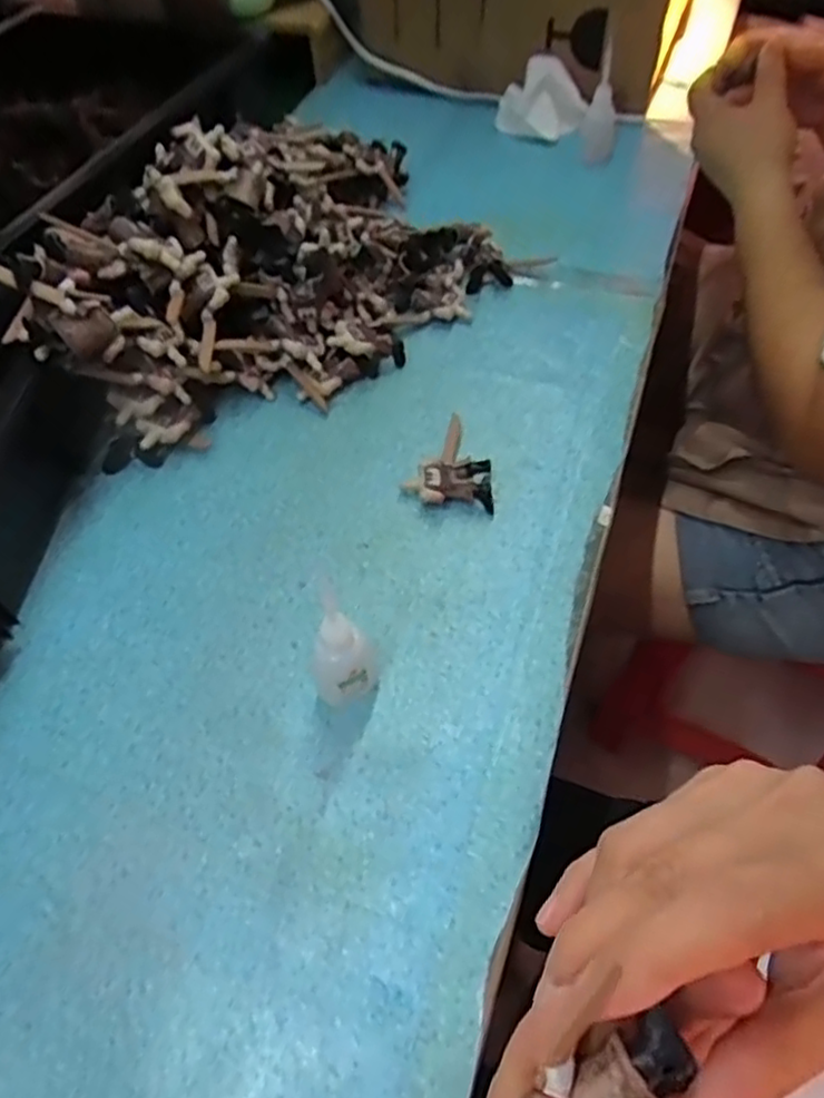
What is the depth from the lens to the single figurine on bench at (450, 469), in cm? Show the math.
Opposite edges: (458, 416), (403, 492)
Real span parallel to the image plane ≈ 6.4 cm
Apparent span = √((458 − 403)² + (492 − 416)²) = 94 px
Focal length ≈ 750 px
Depth = focal length × real span / apparent span = 750 × 6.4 / 94 = 51.1 cm
